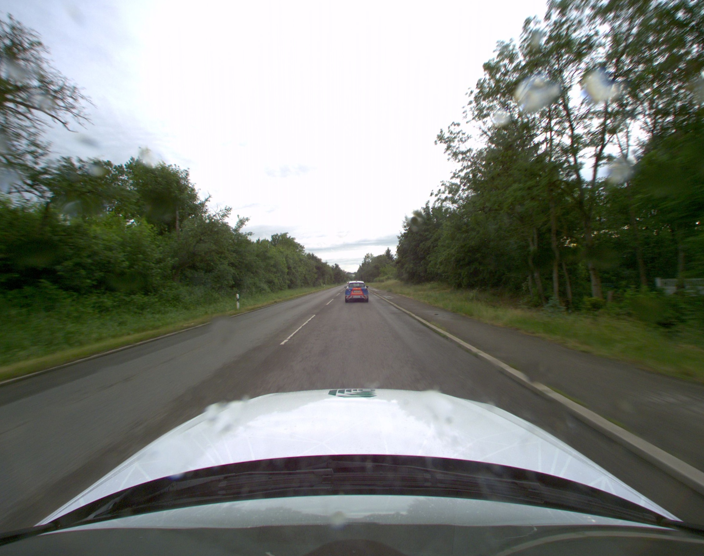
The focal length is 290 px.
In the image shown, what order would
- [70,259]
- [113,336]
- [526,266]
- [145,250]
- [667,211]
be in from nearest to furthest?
[667,211]
[113,336]
[70,259]
[145,250]
[526,266]

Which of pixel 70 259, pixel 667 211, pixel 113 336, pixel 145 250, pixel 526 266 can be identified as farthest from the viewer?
pixel 526 266

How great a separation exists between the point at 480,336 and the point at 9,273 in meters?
17.8

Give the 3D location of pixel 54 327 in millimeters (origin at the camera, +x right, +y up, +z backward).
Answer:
(-9406, -1531, -8928)

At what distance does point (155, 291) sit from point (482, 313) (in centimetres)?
1726

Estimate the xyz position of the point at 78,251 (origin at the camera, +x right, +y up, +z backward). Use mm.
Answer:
(-10411, 1011, -10779)

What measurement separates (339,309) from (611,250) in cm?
1805

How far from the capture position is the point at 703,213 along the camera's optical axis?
607 cm

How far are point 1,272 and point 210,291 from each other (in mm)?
9812

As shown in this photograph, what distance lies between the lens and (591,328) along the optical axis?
20.5 ft

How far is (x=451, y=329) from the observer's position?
8.58 m

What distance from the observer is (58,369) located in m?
5.79

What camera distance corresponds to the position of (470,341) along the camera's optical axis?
6.81 meters

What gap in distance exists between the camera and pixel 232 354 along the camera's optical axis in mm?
6195

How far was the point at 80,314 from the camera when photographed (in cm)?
1045

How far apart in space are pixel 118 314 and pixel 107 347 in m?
6.35

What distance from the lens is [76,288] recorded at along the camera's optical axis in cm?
1274

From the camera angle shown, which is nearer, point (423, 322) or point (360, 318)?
point (423, 322)

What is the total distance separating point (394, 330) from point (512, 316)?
3.90 metres

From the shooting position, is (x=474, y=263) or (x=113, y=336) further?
(x=474, y=263)

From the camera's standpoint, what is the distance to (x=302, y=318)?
11759 mm

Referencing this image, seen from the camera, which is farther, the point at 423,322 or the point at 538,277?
the point at 538,277

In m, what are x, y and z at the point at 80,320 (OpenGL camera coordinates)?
(-10.07, -1.54, -10.49)
